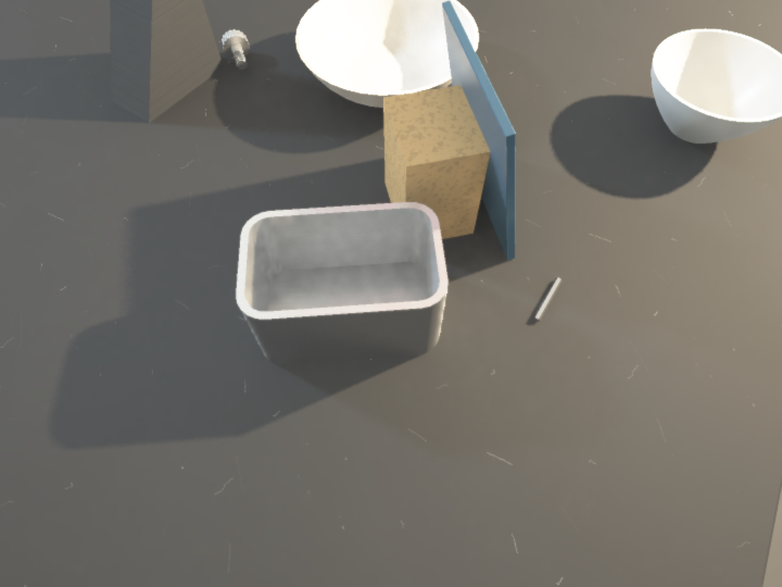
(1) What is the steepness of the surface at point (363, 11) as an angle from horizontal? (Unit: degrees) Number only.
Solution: 54
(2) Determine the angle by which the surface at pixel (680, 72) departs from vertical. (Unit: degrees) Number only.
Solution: 34
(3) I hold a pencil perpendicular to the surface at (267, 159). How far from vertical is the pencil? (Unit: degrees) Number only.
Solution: 0
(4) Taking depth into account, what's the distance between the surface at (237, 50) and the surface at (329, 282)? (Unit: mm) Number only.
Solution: 259
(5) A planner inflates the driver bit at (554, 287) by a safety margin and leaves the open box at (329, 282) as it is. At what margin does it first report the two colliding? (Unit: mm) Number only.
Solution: 64
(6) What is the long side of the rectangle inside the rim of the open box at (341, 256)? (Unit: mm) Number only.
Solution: 111
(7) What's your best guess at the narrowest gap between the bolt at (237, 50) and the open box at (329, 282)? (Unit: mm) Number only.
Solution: 220
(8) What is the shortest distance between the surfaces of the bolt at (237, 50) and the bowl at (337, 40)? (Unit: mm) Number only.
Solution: 59
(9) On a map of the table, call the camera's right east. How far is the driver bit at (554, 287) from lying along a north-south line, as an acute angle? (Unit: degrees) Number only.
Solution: 33
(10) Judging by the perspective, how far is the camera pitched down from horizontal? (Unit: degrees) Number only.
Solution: 60
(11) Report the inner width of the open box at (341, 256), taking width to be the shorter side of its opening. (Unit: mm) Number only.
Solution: 66
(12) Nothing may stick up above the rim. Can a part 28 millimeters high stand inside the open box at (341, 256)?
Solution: yes
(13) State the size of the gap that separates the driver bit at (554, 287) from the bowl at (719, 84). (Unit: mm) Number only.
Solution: 162
